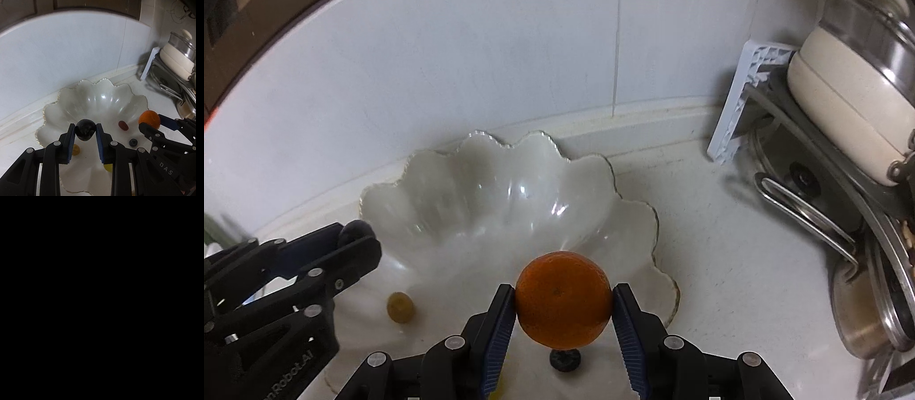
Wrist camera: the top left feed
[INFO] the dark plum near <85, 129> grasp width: 26 mm
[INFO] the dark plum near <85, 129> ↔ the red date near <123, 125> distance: 154 mm
